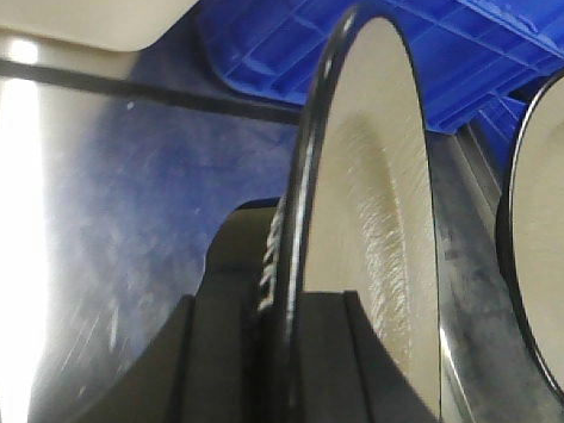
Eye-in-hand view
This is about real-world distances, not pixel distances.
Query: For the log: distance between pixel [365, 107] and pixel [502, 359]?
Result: 48.1 cm
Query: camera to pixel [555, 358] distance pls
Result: 34.1 cm
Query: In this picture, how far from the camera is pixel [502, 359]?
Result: 59.6 cm
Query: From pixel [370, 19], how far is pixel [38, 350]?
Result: 22.8 cm
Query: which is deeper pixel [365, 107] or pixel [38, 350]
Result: Pixel [38, 350]
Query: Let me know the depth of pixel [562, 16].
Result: 54.8 cm
